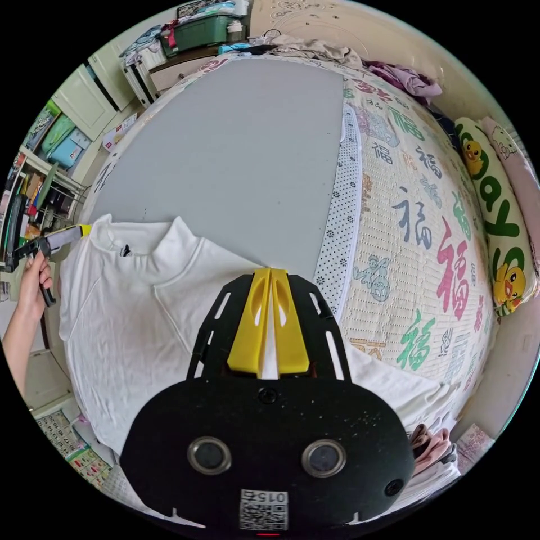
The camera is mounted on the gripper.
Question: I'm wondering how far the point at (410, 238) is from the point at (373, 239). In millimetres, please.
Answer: 110

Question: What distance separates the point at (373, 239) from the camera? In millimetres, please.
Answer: 245

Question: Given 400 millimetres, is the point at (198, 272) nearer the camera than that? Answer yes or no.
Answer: Yes.

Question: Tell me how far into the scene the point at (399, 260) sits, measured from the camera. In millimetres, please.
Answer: 245

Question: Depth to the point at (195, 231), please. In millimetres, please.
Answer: 221

